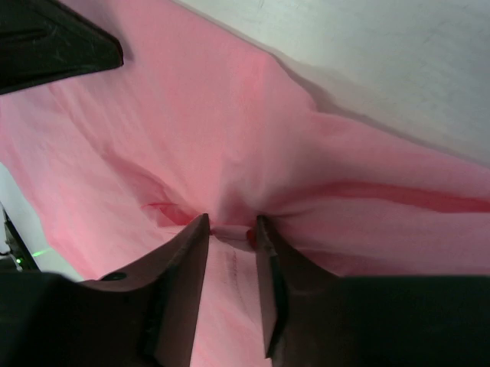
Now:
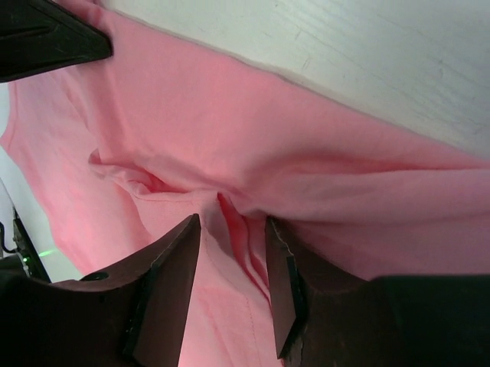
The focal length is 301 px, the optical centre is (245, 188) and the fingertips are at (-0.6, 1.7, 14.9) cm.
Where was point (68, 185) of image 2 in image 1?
[55, 179]
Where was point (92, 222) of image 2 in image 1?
[81, 215]
